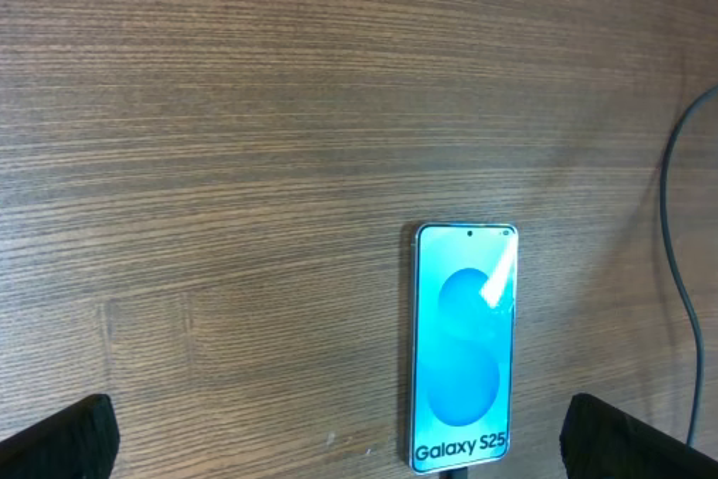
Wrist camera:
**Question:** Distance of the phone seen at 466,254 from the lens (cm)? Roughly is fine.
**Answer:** 27 cm

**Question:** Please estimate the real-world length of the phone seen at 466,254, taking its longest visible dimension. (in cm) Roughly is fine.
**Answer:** 14 cm

